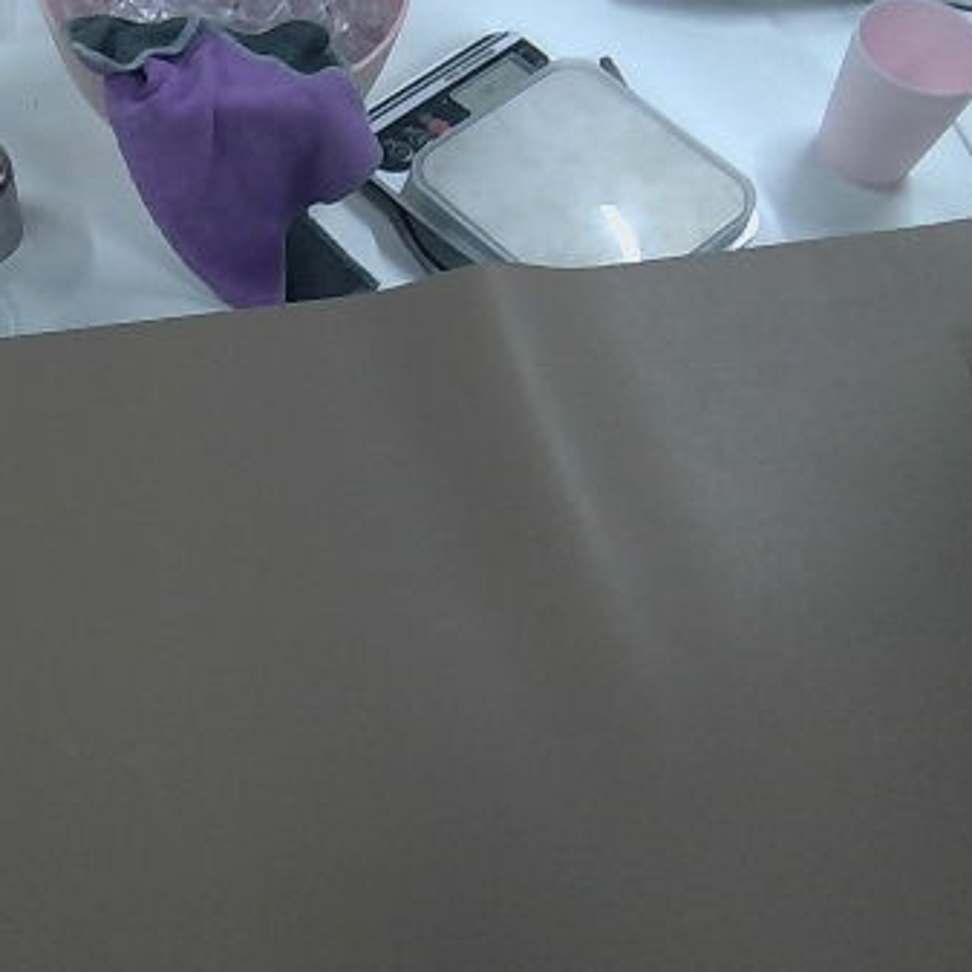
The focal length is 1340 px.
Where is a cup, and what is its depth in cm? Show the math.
Position in the image: (915, 64)
Edges: (849, 52), (943, 129)
Apparent span = √((943 - 849)² + (129 - 52)²) = 122 px
Physical span ≈ 6.5 cm
Distance from the camera = focal length · physical span / apparent span = 1340 · 6.5 / 122 = 71.4 cm
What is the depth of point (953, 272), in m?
0.610
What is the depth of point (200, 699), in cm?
48.6
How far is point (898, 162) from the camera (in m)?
0.755
